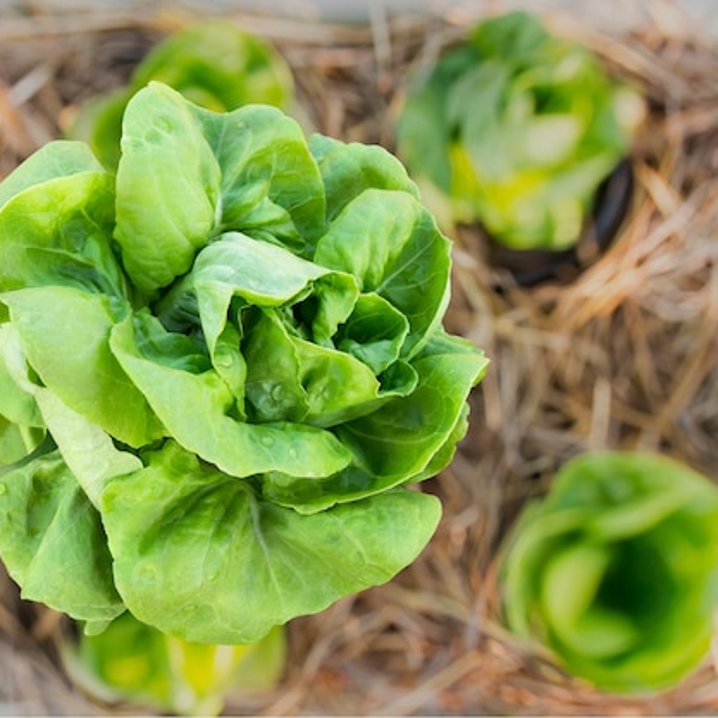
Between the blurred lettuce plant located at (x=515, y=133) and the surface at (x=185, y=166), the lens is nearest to the surface at (x=185, y=166).
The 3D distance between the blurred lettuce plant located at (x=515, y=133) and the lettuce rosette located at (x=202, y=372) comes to three hundred ninety-nine millimetres.
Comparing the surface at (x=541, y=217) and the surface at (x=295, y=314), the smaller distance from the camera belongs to the surface at (x=295, y=314).
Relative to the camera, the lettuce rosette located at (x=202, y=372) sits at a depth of seven hundred forty-five millimetres.
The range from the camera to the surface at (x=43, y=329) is seven hundred fifteen millimetres.
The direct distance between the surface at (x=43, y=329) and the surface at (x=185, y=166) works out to ninety-eight millimetres.
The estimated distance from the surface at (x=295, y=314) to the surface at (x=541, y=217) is three hundred seventy-one millimetres.
